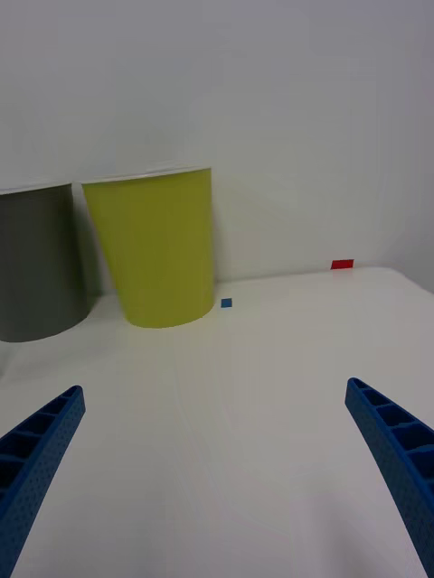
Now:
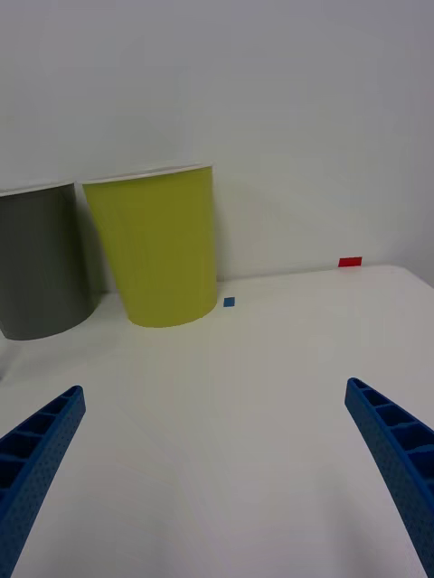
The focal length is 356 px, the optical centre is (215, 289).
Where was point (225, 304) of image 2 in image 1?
[222, 305]
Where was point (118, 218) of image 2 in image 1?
[118, 218]
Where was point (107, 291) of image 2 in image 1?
[103, 292]
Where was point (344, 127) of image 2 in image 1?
[339, 132]
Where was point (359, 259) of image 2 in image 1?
[351, 261]
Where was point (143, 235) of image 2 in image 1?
[143, 235]
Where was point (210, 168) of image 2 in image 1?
[209, 170]
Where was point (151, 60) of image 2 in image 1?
[150, 62]
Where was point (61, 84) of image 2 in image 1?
[59, 84]
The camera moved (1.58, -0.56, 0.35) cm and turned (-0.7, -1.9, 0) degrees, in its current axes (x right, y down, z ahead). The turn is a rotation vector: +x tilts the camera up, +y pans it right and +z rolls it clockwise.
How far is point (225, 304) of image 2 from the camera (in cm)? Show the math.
Same point in image 1: (222, 305)
Lens distortion: small
Corrected for the turn = (222, 305) rotated by (0.7, 1.9, 0) degrees = (234, 301)
Shift in x = 234 − 225 = 9 px, too small to triangulate
Estimated depth ≈ 60.5 cm
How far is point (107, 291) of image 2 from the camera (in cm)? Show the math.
Same point in image 1: (103, 292)
Lens distortion: small
Corrected for the turn = (103, 292) rotated by (0.7, 1.9, 0) degrees = (116, 288)
Shift in x = 116 − 107 = 9 px, too small to triangulate
Estimated depth ≈ 72.3 cm
